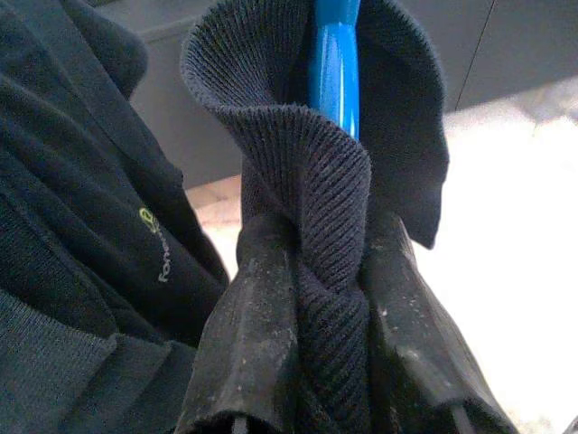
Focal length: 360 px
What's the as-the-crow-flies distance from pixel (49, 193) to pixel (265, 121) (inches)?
4.9 inches
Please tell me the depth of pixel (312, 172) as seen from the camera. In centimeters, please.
6.3 centimeters
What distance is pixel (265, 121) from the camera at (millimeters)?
60 millimeters
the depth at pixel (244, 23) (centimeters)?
7.6 centimeters
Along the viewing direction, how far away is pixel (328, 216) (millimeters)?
63 millimeters
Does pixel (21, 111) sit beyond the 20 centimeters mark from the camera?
nope
